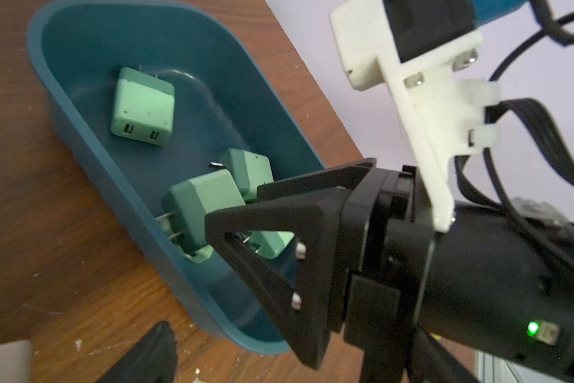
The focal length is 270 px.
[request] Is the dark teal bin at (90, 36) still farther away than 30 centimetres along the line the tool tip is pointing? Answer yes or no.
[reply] no
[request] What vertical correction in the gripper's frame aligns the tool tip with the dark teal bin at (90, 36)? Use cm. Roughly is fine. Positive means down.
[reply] -8
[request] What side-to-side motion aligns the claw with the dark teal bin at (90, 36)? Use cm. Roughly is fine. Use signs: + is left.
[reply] 13
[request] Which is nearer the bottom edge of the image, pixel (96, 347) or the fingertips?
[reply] pixel (96, 347)
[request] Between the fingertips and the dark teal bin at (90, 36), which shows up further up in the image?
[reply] the dark teal bin at (90, 36)
